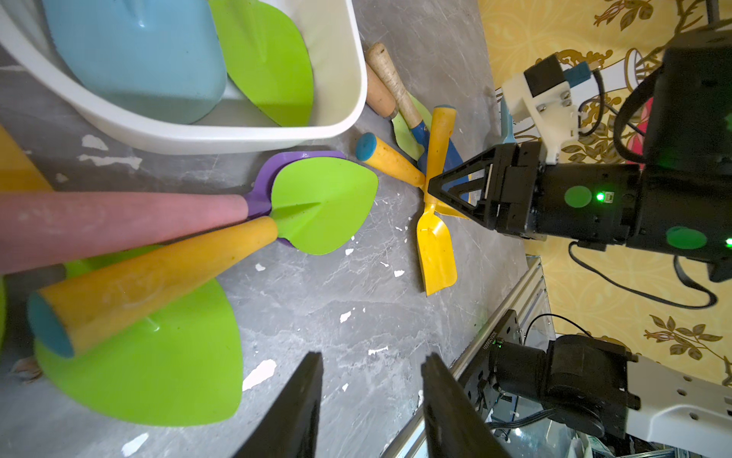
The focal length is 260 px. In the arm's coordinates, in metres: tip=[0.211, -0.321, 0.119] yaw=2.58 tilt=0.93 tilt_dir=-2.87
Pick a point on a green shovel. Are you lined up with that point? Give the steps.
Green shovel: at (325, 201)
Spot straight below the gripper: (257, 320)
Gap right in the image ≈ 0.049 m
Gap up in the image ≈ 0.086 m
Image right, in the arm's axes = (cos(yaw), sin(yaw)) = (cos(2.58), sin(2.58)) = (-0.846, 0.533)
Image up, in the arm's axes = (-sin(yaw), cos(yaw)) = (-0.533, -0.846)
Move = gap right × image right + gap up × image up = 0.049 × (-0.846, 0.533) + 0.086 × (-0.533, -0.846) = (-0.087, -0.047) m
Goal = tip + move = (0.211, -0.321) + (-0.087, -0.047) = (0.124, -0.368) m
Length of the move = √((-0.087)² + (-0.047)²) = 0.099 m
Lined up (within 0.02 m)? 0.099 ≥ 0.02, so no
